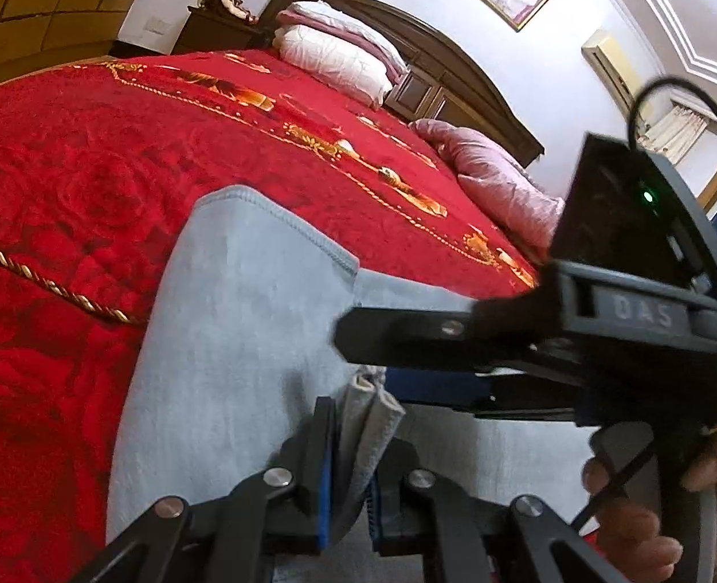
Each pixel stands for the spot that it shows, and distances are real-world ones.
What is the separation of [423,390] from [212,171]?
0.194 metres

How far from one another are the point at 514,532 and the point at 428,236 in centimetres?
35.3

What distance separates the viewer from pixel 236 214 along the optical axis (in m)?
0.143

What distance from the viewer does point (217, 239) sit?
0.438 feet

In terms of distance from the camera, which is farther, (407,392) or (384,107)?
(384,107)

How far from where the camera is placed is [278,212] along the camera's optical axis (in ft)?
0.519

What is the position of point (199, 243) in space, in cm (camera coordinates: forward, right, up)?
(13.2, -6.4, 2.0)

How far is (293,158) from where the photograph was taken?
1.067 ft

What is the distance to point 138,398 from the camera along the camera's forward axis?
0.092 meters

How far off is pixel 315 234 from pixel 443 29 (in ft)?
7.753

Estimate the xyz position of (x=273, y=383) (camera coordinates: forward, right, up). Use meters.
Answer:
(0.119, -0.030, -0.032)

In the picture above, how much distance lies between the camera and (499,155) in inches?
44.37

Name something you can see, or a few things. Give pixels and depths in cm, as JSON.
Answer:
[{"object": "red bedspread", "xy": [74, 157], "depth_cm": 14.7}, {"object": "grey pants", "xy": [241, 340], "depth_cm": 11.8}, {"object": "dark headboard", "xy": [447, 65], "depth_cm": 186.6}]

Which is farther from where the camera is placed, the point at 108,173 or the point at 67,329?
the point at 108,173

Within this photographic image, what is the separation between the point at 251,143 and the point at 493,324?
287 mm

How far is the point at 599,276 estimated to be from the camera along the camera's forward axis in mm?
73

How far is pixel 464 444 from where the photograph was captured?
0.533 feet
